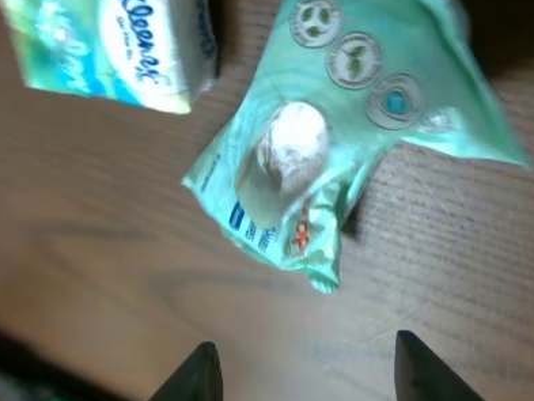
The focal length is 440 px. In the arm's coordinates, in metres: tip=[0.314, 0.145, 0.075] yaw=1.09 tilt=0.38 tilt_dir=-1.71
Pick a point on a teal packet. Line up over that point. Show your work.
Teal packet: at (112, 30)
Spot straight below the gripper: (382, 187)
Gap right in the image ≈ -0.081 m
Gap up in the image ≈ 0.057 m
Image right, in the arm's axes = (cos(yaw), sin(yaw)) = (cos(1.09), sin(1.09)) = (0.462, 0.887)
Image up, in the arm's axes = (-sin(yaw), cos(yaw)) = (-0.887, 0.462)
Move = gap right · image right + gap up · image up = -0.081 · (0.462, 0.887) + 0.057 · (-0.887, 0.462) = (-0.088, -0.046) m
Goal = tip + move = (0.314, 0.145) + (-0.088, -0.046) = (0.226, 0.099) m
Distance to move = √((-0.088)² + (-0.046)²) = 0.099 m
Lined up before moving (within 0.02 m)? 0.099 ≥ 0.02, so no
